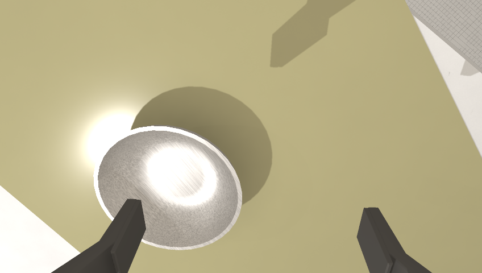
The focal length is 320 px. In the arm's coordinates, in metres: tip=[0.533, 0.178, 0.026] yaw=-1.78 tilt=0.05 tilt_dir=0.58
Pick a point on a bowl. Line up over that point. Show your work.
Bowl: pixel (170, 185)
Where the gripper would land: (257, 132)
Gap right in the image ≈ -0.067 m
Gap up in the image ≈ -0.048 m
Image right, in the arm's axes = (cos(yaw), sin(yaw)) = (cos(-1.78), sin(-1.78)) = (-0.208, -0.978)
Image up, in the arm's axes = (-sin(yaw), cos(yaw)) = (0.978, -0.208)
Move = gap right × image right + gap up × image up = -0.067 × (-0.208, -0.978) + (-0.048) × (0.978, -0.208) = (-0.033, 0.076) m
Goal = tip + move = (0.533, 0.178) + (-0.033, 0.076) = (0.500, 0.254) m
Distance to move = √((-0.033)² + 0.076²) = 0.083 m
Lined up already (within 0.02 m)? 0.083 ≥ 0.02, so no
